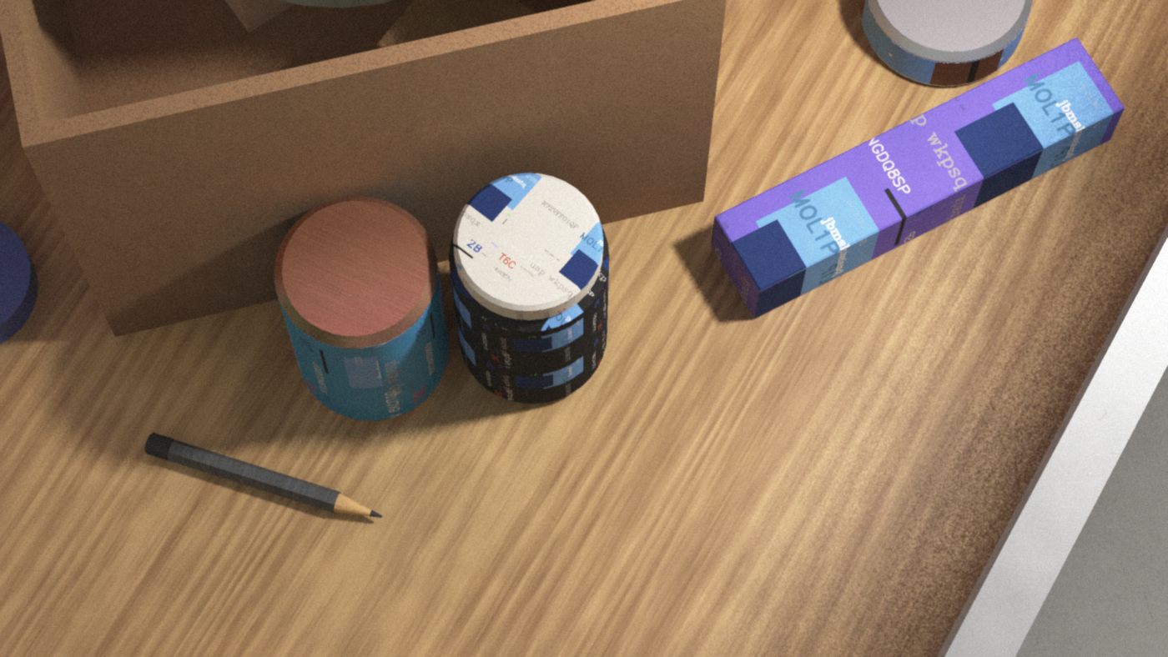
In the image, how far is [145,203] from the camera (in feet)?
3.635

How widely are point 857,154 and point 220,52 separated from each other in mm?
330

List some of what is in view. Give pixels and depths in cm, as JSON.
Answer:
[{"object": "box", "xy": [915, 177], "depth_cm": 122.6}, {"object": "jar", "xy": [530, 288], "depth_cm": 111.2}]

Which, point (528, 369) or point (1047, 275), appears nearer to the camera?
point (528, 369)

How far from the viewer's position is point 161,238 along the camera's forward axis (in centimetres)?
114.4

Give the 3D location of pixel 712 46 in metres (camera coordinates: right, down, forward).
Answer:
(0.056, -0.124, 1.103)

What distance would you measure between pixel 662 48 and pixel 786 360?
206mm

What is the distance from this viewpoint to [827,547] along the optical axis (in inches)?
47.21

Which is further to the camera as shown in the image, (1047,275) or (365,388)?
(1047,275)

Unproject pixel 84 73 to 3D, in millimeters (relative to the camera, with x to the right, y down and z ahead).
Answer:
(-255, -130, 1285)

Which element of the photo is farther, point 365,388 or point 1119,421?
point 365,388

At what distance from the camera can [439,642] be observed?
118.2cm

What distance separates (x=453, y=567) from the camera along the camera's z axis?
1.195 m

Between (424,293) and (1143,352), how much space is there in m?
0.376

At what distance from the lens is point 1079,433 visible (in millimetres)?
849

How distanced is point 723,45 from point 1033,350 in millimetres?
224

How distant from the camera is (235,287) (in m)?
1.217

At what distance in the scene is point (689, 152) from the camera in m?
1.203
